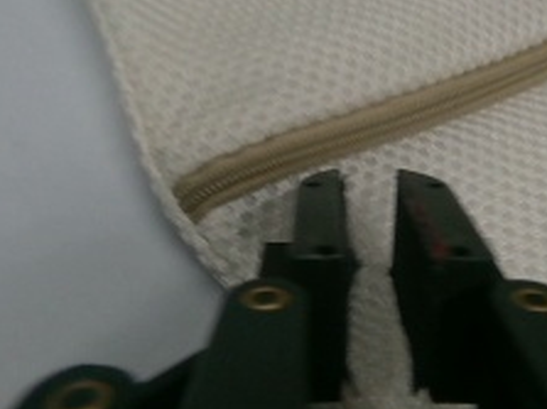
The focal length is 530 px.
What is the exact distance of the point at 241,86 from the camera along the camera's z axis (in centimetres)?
11.8

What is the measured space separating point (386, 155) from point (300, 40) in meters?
0.04

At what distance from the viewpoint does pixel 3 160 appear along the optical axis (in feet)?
0.42

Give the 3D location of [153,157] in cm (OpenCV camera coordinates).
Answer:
(-2.3, -0.9, 10.5)

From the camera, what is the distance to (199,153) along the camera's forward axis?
0.10m

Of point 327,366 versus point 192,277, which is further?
point 192,277

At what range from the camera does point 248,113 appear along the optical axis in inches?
4.38

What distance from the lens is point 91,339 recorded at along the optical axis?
11.6 cm

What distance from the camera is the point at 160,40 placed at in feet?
0.41

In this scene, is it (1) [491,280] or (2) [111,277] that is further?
(2) [111,277]

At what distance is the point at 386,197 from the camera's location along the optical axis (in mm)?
109

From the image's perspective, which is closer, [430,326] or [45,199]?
[430,326]

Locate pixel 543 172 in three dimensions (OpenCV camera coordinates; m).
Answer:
(0.063, -0.007, 0.119)

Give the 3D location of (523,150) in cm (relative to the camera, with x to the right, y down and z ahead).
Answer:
(6.0, -1.3, 12.2)

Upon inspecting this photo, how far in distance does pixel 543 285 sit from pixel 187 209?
0.06 meters

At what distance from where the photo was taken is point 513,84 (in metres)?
0.14

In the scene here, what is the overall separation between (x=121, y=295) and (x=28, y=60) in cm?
6.7

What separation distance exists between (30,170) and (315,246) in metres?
0.08

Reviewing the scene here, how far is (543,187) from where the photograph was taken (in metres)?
0.12

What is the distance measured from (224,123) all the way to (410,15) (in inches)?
2.59
